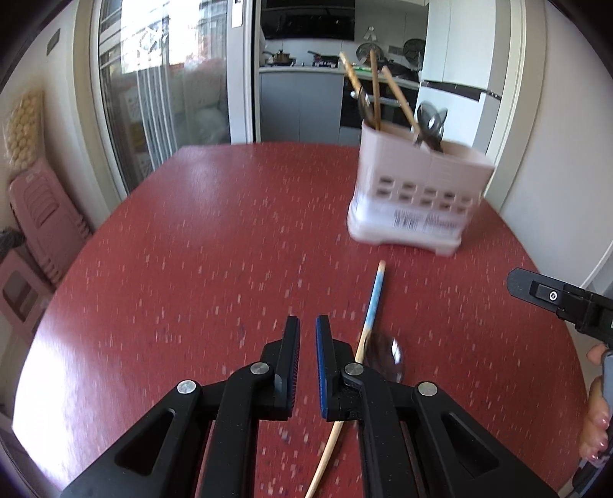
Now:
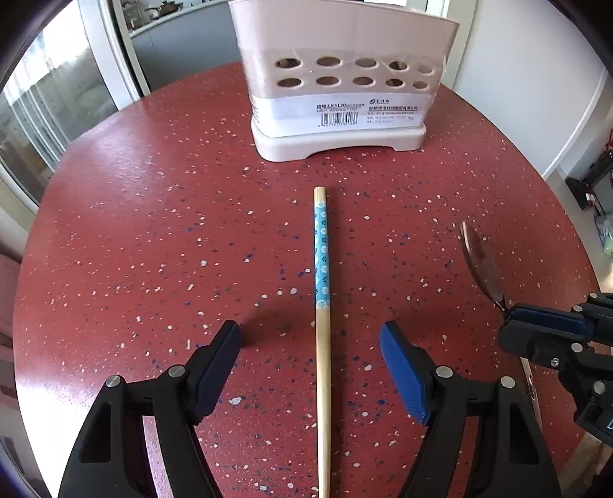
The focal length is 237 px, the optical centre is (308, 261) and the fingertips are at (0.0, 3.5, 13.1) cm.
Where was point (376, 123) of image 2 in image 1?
[427, 232]
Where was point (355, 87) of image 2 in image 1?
[420, 206]
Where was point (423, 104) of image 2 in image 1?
[461, 223]
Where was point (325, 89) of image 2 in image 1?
[402, 204]
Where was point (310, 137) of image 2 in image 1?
[384, 230]
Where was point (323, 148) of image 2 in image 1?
[390, 240]
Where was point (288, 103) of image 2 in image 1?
[378, 205]
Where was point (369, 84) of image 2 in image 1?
[429, 205]
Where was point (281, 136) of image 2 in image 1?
[367, 225]
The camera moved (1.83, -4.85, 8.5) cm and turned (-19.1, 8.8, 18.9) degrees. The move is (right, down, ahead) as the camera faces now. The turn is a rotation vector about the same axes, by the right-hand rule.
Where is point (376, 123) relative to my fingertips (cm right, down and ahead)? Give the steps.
In image 1: (427, 232)
Lens distortion: too large to triangulate
Estimated depth ≈ 16.0 cm
Right of the camera ≈ 5.4 cm
Down from the camera ≈ -11.0 cm
From the fingertips = (right, down, depth) - fingertips = (5.4, -11.0, 16.0) - (0.0, 3.5, 13.1) = (5.4, -14.5, 2.9) cm
Would closing now pinch that exact spot? no
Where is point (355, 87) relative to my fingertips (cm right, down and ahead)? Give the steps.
In image 1: (420, 206)
Lens distortion: too large to triangulate
Estimated depth ≈ 12.7 cm
Right of the camera ≈ 3.2 cm
Down from the camera ≈ -11.9 cm
From the fingertips = (right, down, depth) - fingertips = (3.2, -11.9, 12.7) - (0.0, 3.5, 13.1) = (3.2, -15.4, -0.4) cm
Would closing now pinch that exact spot? no
